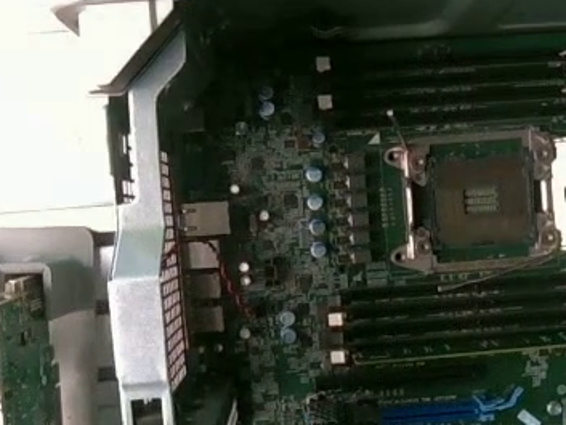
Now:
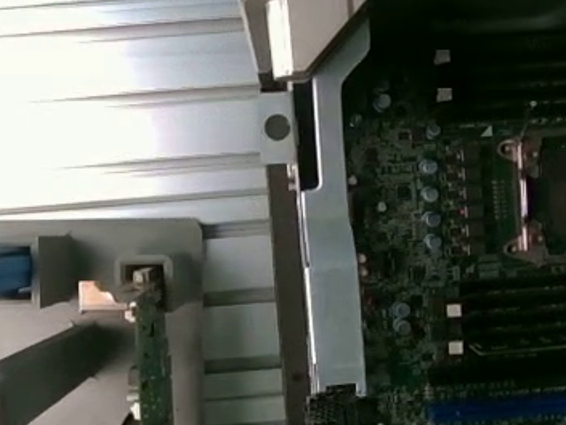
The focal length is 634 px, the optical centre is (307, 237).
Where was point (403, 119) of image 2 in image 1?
[289, 127]
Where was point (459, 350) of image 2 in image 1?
[341, 359]
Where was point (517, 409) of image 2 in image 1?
[406, 418]
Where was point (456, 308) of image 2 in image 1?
[337, 317]
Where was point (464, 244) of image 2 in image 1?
[351, 252]
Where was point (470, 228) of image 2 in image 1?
[356, 236]
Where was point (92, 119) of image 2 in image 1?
out of view
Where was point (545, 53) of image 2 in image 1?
[432, 60]
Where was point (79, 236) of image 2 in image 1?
out of view
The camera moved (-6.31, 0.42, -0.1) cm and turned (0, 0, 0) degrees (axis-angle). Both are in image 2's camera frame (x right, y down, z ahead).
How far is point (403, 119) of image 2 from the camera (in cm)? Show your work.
Same point in image 1: (289, 127)
Lens distortion: small
Without the rotation = (289, 127) rotated by (0, 0, 0) degrees = (289, 127)
Disparity in x = 289 - 403 = -114 px
Pixels from centre = 289 - 307 = -18 px
Depth = (focal length * move right - pixels from centre * move ahead) / disparity = (634 * (-6.31) - (-18) * (-0.1)) / (-114) = (-4000.54 - 1.8) / (-114) = -4002.34 / (-114) = 35.1 cm
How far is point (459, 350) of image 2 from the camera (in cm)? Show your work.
Same point in image 1: (341, 359)
Lens distortion: small
Without the rotation = (341, 359) rotated by (0, 0, 0) degrees = (341, 359)
Disparity in x = 341 - 459 = -118 px
Pixels from centre = 341 - 307 = 34 px
Depth = (focal length * move right - pixels from centre * move ahead) / disparity = (634 * (-6.31) - 34 * (-0.1)) / (-118) = (-4000.54 - (-3.4)) / (-118) = -3997.14 / (-118) = 33.9 cm
